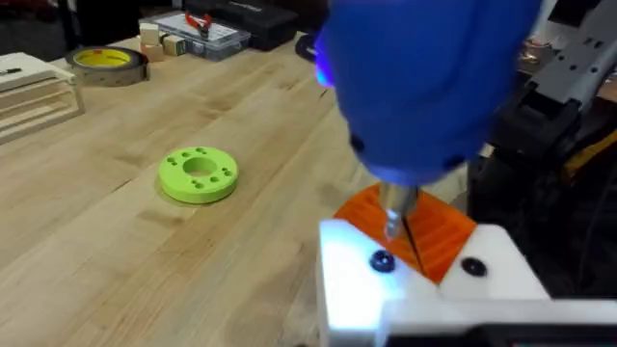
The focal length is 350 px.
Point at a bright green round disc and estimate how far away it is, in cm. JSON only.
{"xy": [198, 170], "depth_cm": 42.2}
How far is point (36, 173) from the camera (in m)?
0.380
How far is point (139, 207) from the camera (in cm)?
36.8
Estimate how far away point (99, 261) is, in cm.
31.0
